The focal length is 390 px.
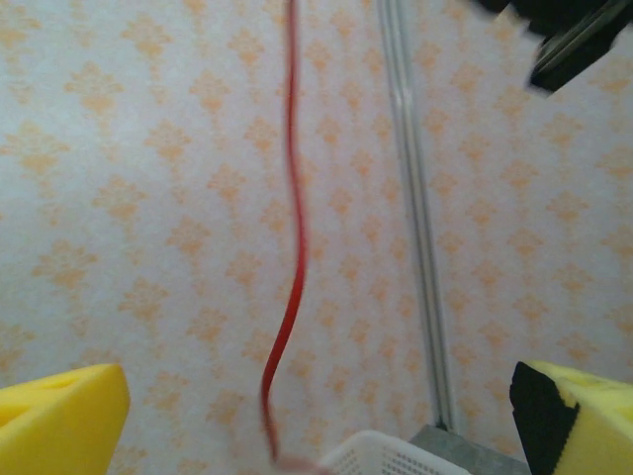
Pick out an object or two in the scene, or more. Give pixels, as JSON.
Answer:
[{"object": "red cable", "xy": [299, 273]}]

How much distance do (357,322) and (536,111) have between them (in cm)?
46.8

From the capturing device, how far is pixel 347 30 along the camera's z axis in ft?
2.295

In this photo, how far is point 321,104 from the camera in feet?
2.163

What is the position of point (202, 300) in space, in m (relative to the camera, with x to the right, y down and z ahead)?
(-0.146, 0.083, 0.519)

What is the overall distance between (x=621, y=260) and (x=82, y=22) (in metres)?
0.790

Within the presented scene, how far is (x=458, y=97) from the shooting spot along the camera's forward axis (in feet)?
2.349

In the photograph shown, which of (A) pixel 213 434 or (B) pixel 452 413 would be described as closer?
(A) pixel 213 434

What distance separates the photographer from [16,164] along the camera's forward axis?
0.386 metres

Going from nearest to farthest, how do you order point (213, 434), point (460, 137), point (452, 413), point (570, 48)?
point (570, 48) < point (213, 434) < point (460, 137) < point (452, 413)

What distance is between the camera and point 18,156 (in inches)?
15.23

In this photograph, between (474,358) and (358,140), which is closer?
(358,140)

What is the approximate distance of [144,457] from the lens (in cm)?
46.8

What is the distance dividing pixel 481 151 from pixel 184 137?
1.696ft

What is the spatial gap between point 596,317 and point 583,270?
79mm

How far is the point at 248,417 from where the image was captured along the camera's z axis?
0.567 m

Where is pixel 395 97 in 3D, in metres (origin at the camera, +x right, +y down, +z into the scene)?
(0.167, -0.282, 0.777)

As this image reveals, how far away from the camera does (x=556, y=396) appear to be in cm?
7.7
